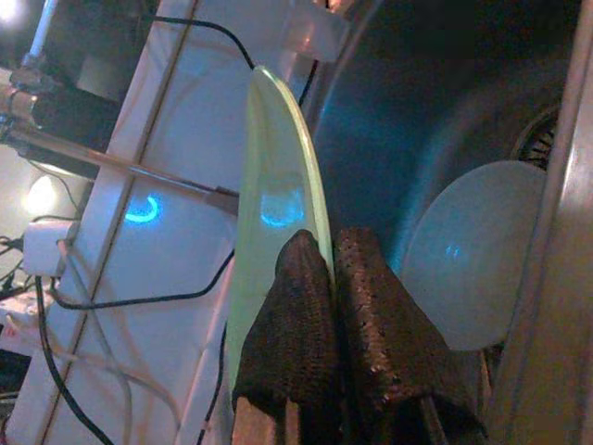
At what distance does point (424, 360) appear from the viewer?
0.06m

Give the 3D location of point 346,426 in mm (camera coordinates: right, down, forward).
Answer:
(8, 34, 63)

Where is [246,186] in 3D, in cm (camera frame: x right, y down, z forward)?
(-3.1, -2.2, 22.3)

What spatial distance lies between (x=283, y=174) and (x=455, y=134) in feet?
1.20

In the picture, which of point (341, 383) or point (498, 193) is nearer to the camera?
point (341, 383)

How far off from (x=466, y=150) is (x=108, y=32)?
0.49m

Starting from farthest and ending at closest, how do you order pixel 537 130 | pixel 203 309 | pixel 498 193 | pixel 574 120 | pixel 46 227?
1. pixel 203 309
2. pixel 46 227
3. pixel 537 130
4. pixel 498 193
5. pixel 574 120

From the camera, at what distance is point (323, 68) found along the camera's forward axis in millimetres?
508

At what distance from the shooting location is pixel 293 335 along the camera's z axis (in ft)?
0.21

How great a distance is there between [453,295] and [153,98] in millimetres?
442

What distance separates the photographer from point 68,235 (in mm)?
455

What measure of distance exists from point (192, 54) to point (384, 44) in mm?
276

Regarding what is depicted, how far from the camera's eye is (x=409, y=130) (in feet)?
1.56

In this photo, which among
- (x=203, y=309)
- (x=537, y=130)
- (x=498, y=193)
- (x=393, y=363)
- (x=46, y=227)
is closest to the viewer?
(x=393, y=363)

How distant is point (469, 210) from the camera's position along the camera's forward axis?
34.8 cm

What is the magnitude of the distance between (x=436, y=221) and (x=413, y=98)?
0.558 ft

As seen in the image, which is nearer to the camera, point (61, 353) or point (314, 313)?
point (314, 313)

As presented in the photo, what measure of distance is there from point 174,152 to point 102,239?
15.1cm

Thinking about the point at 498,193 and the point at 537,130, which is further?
the point at 537,130

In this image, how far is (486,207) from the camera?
331 millimetres

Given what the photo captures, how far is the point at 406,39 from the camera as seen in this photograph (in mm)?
404

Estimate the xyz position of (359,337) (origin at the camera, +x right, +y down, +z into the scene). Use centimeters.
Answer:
(1.0, 1.9, 6.3)

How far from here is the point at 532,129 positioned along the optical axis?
381mm
